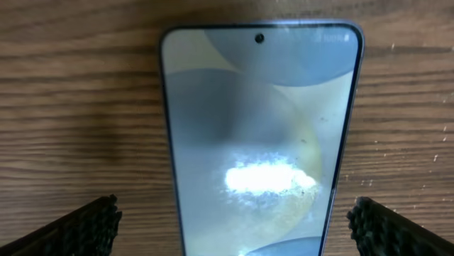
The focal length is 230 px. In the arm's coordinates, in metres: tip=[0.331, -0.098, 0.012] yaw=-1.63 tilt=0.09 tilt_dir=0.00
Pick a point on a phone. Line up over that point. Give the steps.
Phone: pixel (260, 77)
Spot straight below the gripper: (226, 184)
Offset right in the image ≈ 0.013 m
Offset up in the image ≈ 0.051 m
Image right, in the arm's axes = (cos(yaw), sin(yaw)) = (cos(-1.63), sin(-1.63)) = (-0.059, -0.998)
Image up, in the arm's axes = (-sin(yaw), cos(yaw)) = (0.998, -0.059)
Move = offset right × image right + offset up × image up = 0.013 × (-0.059, -0.998) + 0.051 × (0.998, -0.059) = (0.050, -0.016) m
New position = tip + move = (0.331, -0.098) + (0.050, -0.016) = (0.381, -0.114) m
Distance to move = √(0.050² + (-0.016)²) = 0.052 m
Lined up before moving (within 0.02 m)? 0.052 ≥ 0.02, so no
